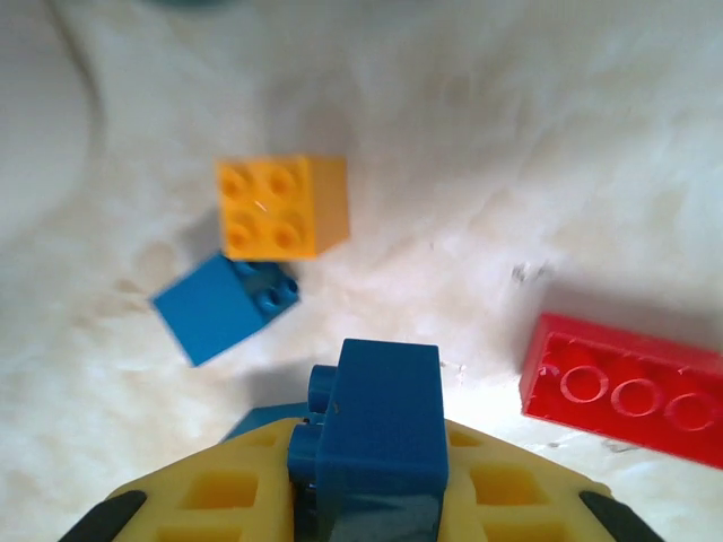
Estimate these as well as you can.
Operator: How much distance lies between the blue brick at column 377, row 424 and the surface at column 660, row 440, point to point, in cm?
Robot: 11.9
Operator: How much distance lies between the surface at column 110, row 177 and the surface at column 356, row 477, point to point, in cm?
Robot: 18.7
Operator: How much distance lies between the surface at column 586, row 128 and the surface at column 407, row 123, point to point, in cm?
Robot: 5.9
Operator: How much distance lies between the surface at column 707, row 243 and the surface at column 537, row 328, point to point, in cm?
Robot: 6.0
